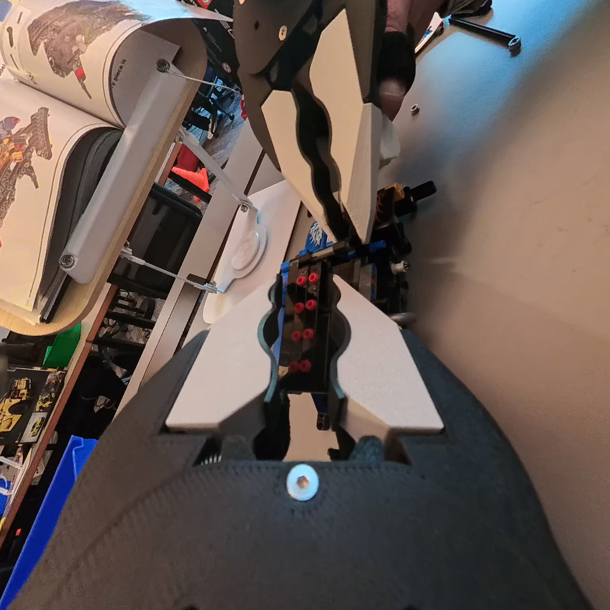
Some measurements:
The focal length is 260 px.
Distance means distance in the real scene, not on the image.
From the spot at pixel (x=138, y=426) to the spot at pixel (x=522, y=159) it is 25 centimeters.
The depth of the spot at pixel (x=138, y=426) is 6 centimeters.
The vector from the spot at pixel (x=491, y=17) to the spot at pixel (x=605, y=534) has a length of 37 centimeters.
